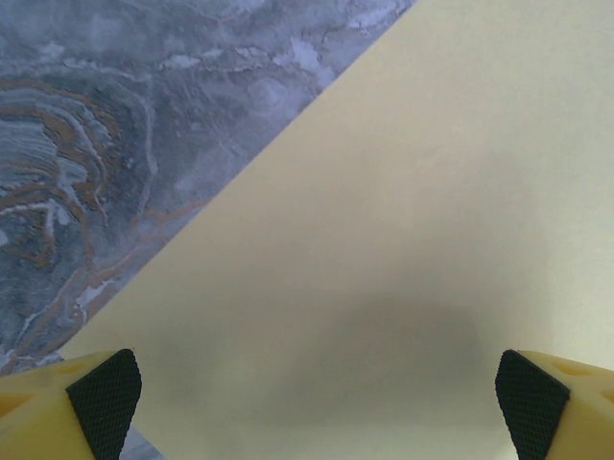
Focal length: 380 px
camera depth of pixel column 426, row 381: 0.102 metres
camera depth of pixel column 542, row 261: 0.100 metres
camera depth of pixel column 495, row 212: 0.099 metres
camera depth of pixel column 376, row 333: 0.101 metres
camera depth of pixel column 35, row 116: 0.098 metres
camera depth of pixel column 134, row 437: 0.103 metres
